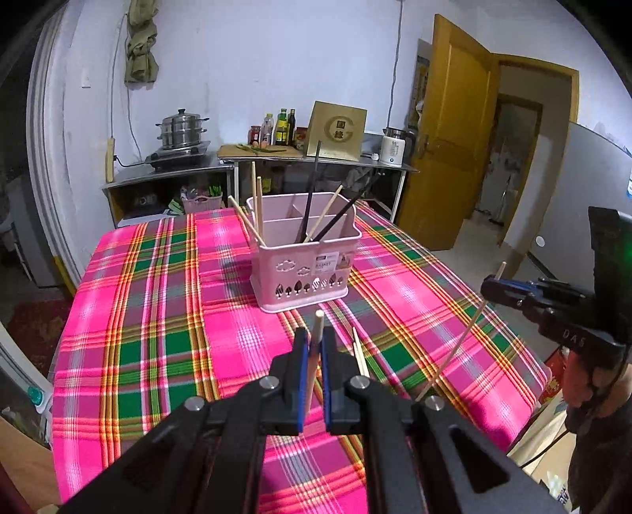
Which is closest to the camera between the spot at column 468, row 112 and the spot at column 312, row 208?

The spot at column 312, row 208.

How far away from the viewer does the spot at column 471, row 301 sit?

About 0.41 metres.

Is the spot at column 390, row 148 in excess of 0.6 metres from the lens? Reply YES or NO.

YES.

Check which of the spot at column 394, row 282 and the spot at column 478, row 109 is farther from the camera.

The spot at column 478, row 109.

